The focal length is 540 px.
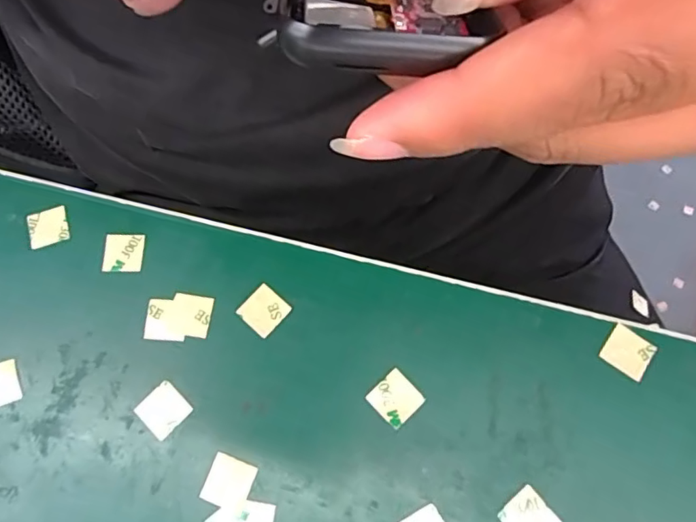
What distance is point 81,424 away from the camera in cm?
18.9

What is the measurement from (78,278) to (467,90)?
6.76 inches

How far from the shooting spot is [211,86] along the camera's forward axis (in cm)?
19.6

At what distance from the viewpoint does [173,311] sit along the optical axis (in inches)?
8.00

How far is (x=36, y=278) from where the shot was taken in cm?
20.4

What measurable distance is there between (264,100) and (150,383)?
11.3 cm

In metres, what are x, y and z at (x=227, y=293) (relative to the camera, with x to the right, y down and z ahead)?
(-0.047, 0.012, 0.207)

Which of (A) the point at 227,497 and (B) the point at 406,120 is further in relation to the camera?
(A) the point at 227,497

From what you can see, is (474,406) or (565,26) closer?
(565,26)

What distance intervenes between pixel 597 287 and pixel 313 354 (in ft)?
0.857

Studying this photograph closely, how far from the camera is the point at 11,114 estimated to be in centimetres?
27.4

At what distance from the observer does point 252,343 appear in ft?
0.660

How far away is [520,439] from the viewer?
0.648 feet

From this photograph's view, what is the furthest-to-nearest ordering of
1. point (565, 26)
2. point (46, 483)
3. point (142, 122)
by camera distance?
point (142, 122), point (46, 483), point (565, 26)

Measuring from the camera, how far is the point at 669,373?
0.206m

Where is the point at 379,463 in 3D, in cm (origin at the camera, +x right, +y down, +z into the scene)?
(1.0, 6.9, 19.2)

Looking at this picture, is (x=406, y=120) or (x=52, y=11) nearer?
(x=406, y=120)

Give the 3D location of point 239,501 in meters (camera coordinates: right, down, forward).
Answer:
(-0.037, 0.081, 0.185)

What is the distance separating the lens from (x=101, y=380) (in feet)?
0.637

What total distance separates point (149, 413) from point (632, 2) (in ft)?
0.599

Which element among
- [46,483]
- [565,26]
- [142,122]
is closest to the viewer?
[565,26]

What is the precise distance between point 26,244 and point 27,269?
0.011 metres

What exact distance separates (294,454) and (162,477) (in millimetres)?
46
